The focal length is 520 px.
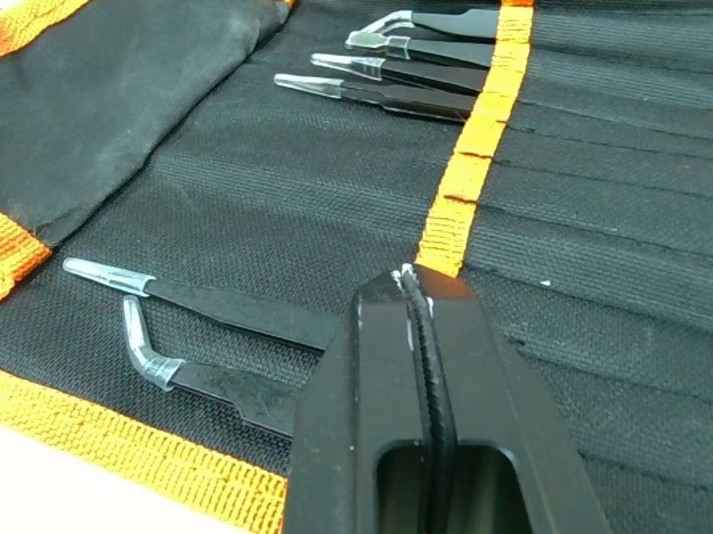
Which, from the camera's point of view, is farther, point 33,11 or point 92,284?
point 33,11

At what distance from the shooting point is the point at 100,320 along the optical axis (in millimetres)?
114

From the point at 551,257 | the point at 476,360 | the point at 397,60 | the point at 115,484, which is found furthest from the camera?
the point at 397,60

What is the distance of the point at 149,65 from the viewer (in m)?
0.159

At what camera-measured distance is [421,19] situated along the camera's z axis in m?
0.173

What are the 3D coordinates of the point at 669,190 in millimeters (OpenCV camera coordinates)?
(73, -18, 122)

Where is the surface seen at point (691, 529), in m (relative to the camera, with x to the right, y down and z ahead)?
(0.052, 0.041, 0.083)

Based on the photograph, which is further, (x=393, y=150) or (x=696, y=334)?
(x=393, y=150)

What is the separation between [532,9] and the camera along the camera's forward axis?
0.161m

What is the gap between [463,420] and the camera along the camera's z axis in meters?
0.061

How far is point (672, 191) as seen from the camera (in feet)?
0.398

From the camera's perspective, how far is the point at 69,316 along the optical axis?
0.114m

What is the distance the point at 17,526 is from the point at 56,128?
98 mm

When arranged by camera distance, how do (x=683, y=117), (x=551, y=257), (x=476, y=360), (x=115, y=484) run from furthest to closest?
(x=683, y=117) → (x=551, y=257) → (x=115, y=484) → (x=476, y=360)

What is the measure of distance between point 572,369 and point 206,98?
13.1cm

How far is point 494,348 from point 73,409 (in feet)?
0.256

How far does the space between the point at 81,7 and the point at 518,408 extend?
164mm

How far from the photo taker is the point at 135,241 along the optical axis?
12.7 centimetres

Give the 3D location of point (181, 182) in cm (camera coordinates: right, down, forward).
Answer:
(-4.7, -2.3, 14.2)

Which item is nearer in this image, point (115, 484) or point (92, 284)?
point (115, 484)

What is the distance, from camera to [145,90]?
155 millimetres

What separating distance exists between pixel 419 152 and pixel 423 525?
9.9 cm

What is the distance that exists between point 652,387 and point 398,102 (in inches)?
3.84
